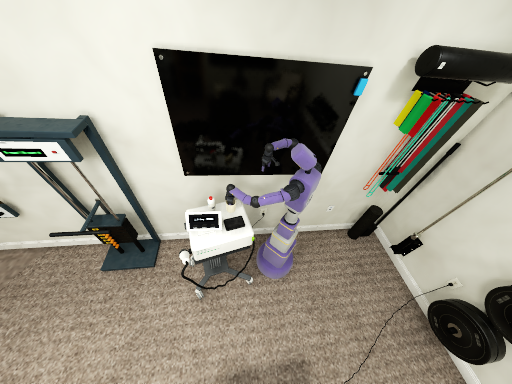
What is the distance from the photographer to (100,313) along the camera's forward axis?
1798 millimetres

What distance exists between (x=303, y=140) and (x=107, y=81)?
4.283 feet

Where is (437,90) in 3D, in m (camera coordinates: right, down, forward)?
(1.295, -0.724, 1.331)

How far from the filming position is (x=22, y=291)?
1854 mm

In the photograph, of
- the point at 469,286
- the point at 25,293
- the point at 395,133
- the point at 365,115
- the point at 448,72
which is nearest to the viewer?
the point at 448,72

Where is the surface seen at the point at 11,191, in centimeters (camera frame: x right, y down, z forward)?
(-201.4, -0.4, 153.7)

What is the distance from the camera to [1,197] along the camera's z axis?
1.570m

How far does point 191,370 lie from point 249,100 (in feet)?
7.262

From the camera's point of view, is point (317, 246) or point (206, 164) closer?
point (206, 164)

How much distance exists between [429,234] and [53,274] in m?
4.044

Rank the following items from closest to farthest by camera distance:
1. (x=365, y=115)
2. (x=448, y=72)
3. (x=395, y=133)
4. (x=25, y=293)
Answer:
(x=448, y=72) < (x=365, y=115) < (x=395, y=133) < (x=25, y=293)

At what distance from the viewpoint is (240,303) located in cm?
196.9

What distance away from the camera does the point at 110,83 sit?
1.064m

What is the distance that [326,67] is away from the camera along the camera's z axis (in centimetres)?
111.1

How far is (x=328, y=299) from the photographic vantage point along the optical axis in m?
2.079

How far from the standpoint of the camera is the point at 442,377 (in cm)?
172.8

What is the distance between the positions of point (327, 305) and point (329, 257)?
1.872 feet

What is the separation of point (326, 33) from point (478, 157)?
1.740 metres

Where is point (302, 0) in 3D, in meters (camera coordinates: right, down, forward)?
(0.226, -0.931, 0.907)

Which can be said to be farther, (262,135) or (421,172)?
(421,172)

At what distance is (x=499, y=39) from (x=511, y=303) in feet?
5.818

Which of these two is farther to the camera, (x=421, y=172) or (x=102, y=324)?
(x=421, y=172)

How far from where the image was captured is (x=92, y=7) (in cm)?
84.1
